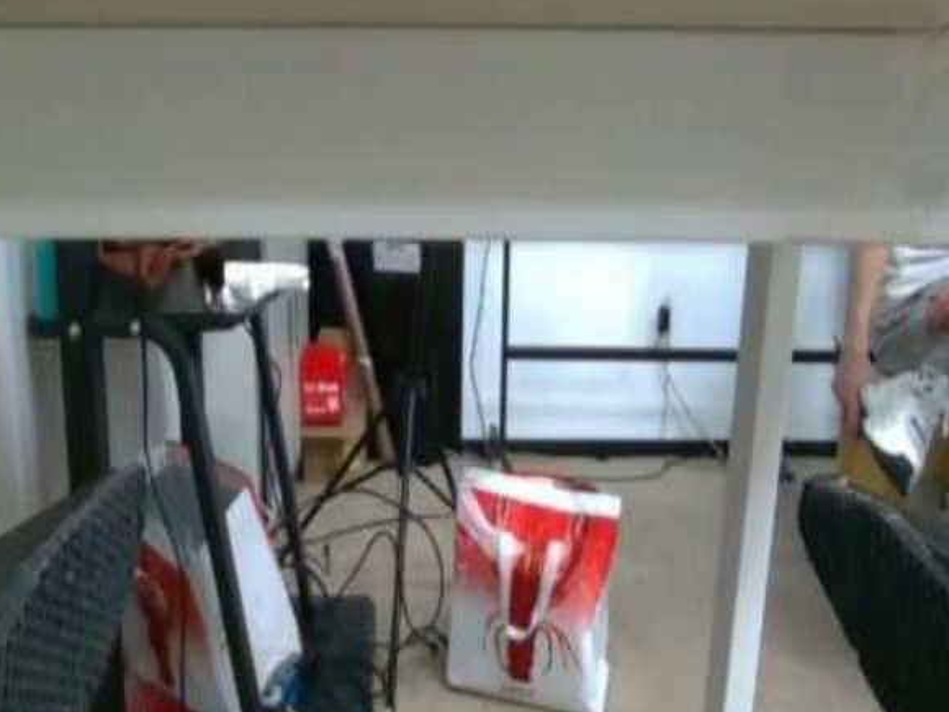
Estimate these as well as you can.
- is the red-and-white bag at pixel (x=532, y=537) thinner than 0.6 m across
- yes
- Report the depth value at the red-and-white bag at pixel (x=532, y=537).
- 1.44 m
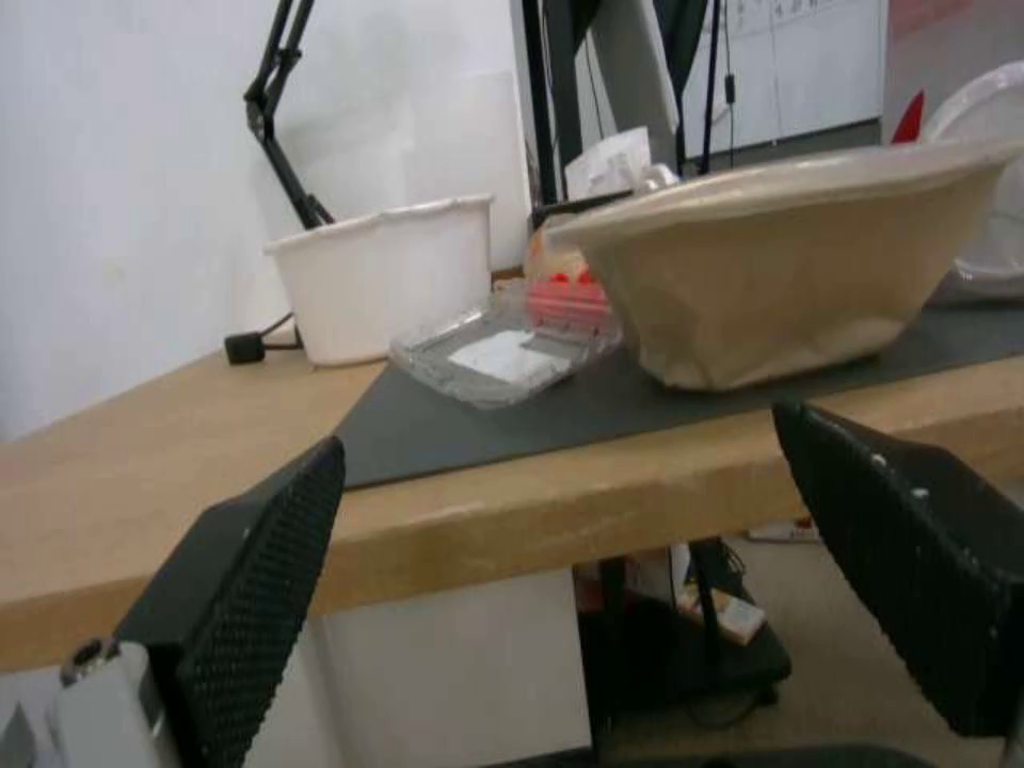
- Report the depth value at the beige bowl at pixel (x=773, y=270).
- 0.20 m
